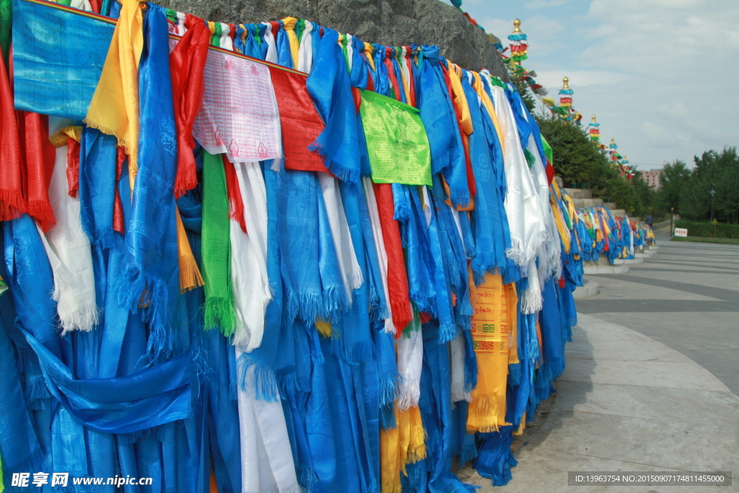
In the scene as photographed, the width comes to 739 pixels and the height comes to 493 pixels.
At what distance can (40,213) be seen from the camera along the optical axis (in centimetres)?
145

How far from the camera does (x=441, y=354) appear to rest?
2.47 metres

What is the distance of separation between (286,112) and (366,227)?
23.4 inches

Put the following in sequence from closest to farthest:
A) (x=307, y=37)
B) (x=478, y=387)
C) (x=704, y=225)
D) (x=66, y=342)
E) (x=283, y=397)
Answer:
(x=66, y=342)
(x=283, y=397)
(x=307, y=37)
(x=478, y=387)
(x=704, y=225)

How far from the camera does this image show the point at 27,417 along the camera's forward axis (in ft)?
4.83

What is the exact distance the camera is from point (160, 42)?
163 cm

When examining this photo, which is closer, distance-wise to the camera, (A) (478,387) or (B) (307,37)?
(B) (307,37)

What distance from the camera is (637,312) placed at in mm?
7250

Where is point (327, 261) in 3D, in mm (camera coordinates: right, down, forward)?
(-168, 60, 1909)

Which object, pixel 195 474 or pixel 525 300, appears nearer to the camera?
pixel 195 474

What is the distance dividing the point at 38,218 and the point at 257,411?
3.12 ft

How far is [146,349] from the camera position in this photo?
63.6 inches

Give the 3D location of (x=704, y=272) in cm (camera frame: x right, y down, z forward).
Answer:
(895, 69, 1285)

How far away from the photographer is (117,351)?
5.03 ft

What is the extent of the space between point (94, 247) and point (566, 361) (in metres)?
4.27

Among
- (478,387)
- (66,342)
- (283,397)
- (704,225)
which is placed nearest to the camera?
(66,342)

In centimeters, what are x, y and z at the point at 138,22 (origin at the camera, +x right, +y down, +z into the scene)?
(-78, -76, 163)

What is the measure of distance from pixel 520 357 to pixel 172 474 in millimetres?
2028

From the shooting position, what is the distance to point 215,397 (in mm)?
1732

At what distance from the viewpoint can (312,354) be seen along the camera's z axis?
1928 mm

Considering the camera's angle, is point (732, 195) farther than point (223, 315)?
Yes

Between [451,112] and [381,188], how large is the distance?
0.65 metres

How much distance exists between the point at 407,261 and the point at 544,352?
4.88ft
